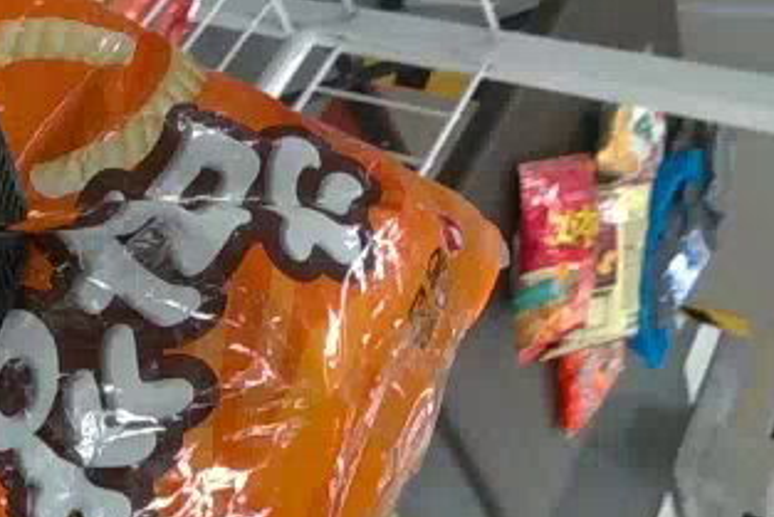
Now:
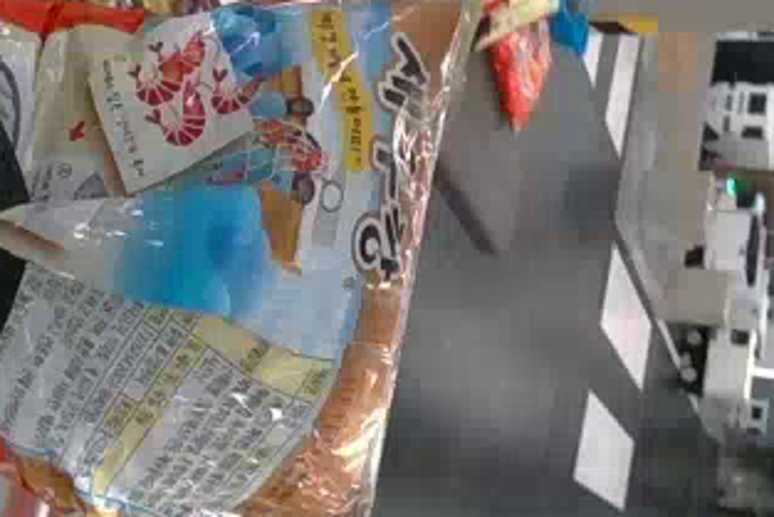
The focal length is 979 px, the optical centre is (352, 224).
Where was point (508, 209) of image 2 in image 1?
[544, 512]
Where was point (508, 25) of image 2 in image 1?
[579, 344]
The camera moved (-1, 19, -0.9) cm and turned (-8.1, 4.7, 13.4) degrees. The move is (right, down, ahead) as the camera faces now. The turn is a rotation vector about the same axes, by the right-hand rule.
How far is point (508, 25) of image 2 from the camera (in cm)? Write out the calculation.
Same point in image 1: (579, 344)
Lens distortion: small
With the camera's turn undone = (579, 344) rotated by (8.1, -4.7, -13.4) degrees = (501, 160)
Shift in y = 160 − 25 = 135 px
Pixels from centre = 160 − 224 = -64 px
Depth = (focal length × move down − pixels from centre × move ahead) ÷ shift = (979 × 19 − (-64) × (-0.9)) ÷ 135 = (18601 − 57.6) ÷ 135 = 18543.4 ÷ 135 = 137.4 cm
